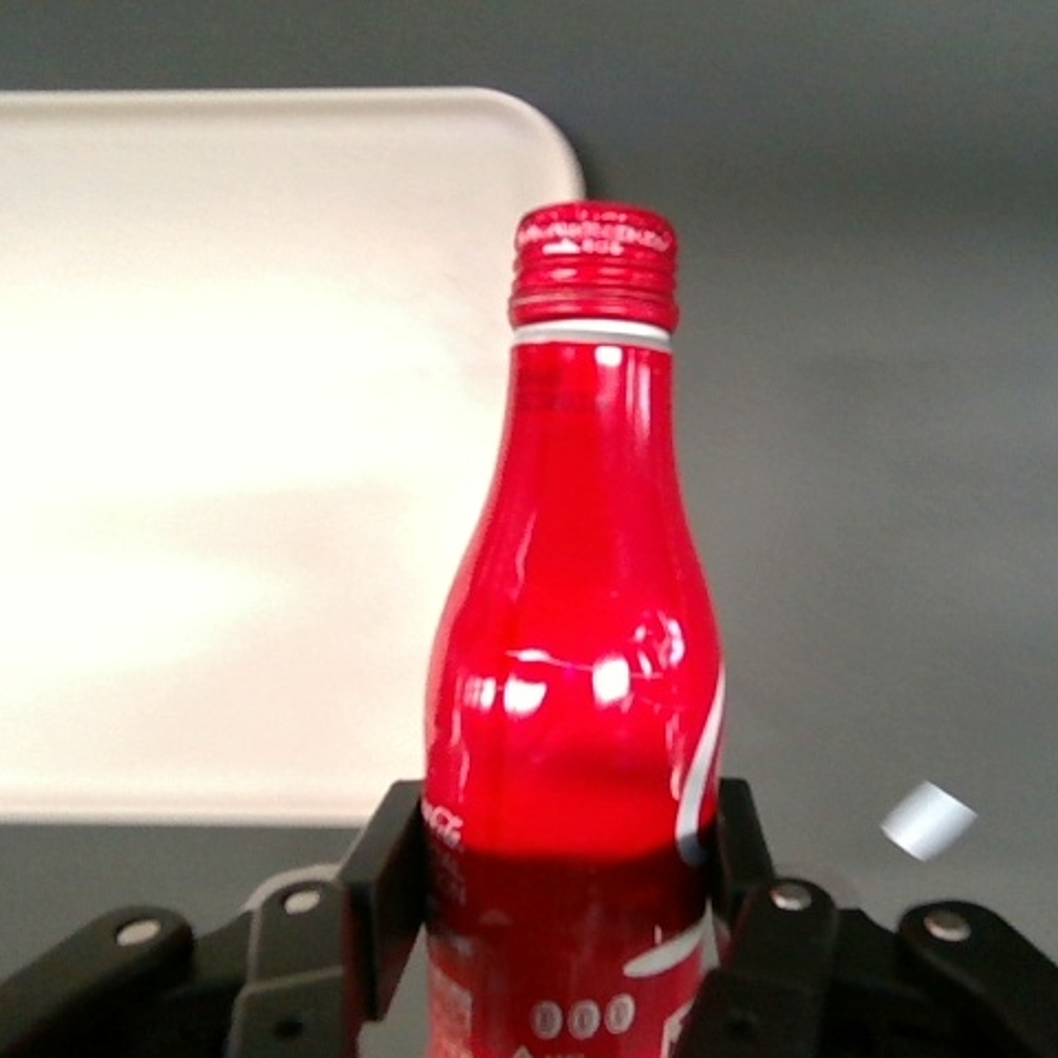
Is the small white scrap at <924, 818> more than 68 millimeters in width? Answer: No.
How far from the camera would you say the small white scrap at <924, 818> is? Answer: 347 millimeters.
